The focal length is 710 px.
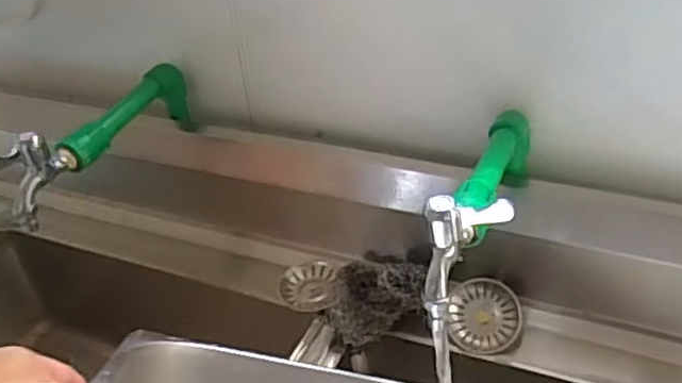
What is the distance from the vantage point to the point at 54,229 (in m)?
0.914

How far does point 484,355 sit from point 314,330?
6.79 inches

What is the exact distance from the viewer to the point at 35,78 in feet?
3.204

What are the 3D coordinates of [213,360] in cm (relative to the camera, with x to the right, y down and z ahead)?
(-10.3, 13.6, 57.3)

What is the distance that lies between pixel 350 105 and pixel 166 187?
0.942ft

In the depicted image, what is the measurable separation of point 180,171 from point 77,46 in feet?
0.678

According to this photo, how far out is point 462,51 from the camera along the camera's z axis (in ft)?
2.334

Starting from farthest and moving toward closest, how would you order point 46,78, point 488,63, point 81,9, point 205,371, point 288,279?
point 46,78, point 81,9, point 288,279, point 488,63, point 205,371

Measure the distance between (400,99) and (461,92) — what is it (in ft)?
0.221

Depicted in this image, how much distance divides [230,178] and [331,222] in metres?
0.156

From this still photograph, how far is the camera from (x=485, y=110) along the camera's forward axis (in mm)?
724

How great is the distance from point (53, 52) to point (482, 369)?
26.56 inches

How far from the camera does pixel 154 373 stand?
0.529 meters

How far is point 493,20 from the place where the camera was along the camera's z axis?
67.9cm

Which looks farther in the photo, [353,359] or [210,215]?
[210,215]

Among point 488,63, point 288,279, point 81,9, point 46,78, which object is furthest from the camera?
point 46,78

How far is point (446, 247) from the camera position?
52.7cm

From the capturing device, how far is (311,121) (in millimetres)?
798

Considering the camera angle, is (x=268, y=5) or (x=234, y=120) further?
(x=234, y=120)

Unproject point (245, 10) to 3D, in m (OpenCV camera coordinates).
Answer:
(-0.102, -0.194, 0.762)

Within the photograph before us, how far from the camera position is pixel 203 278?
34.97 inches

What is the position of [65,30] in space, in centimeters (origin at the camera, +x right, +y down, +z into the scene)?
(-34.9, -20.4, 90.4)
